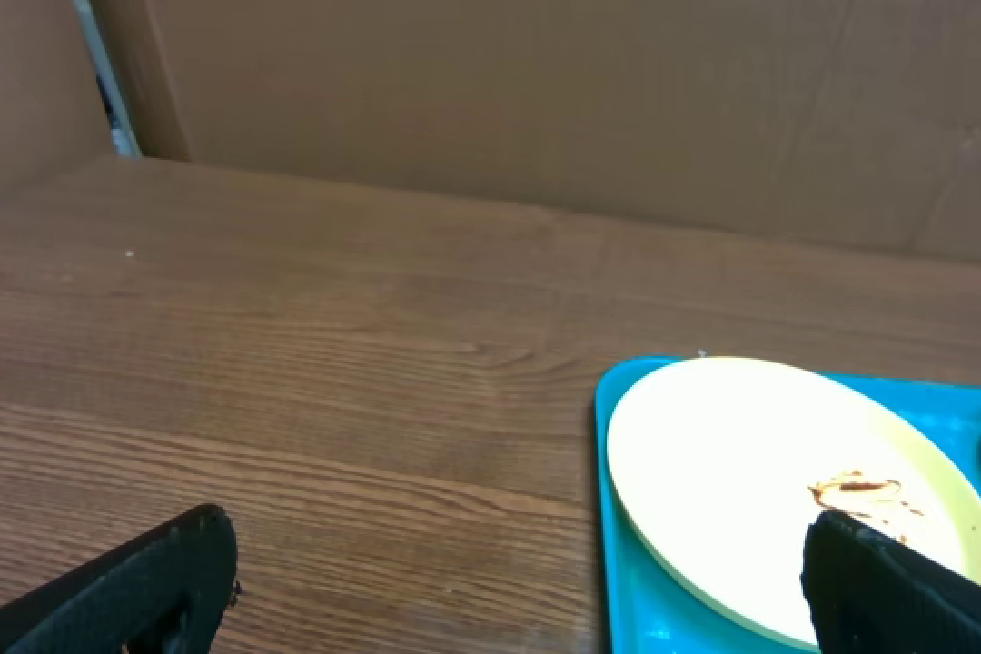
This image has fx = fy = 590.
1. how much further forward from fingertips to the yellow plate at (738, 429)
Reply in plain English.
About 21.3 cm.
2. how much further forward from fingertips to the tray at (665, 624)
Reply in plain English.
About 10.0 cm.
3. Q: lateral offset of the tray at (665, 624) from the end effector's fingertips. Reply in plain English.
I'd say 6.3 cm to the right.
